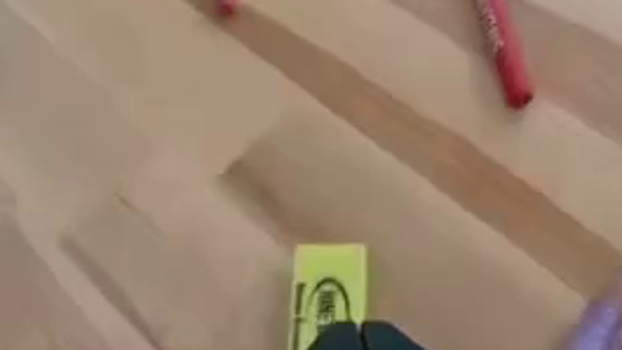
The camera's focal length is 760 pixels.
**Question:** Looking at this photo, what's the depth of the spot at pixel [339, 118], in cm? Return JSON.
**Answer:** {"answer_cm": 24.2}

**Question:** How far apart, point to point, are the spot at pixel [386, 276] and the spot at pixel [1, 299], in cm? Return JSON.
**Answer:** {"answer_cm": 11.7}

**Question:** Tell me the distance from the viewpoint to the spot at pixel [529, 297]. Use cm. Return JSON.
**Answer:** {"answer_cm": 20.3}

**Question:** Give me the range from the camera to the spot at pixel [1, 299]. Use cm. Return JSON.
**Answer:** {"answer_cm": 22.8}

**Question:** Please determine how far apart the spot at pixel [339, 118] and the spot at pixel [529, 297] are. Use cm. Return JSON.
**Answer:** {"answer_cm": 8.1}

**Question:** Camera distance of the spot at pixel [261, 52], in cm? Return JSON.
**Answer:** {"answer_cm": 26.2}

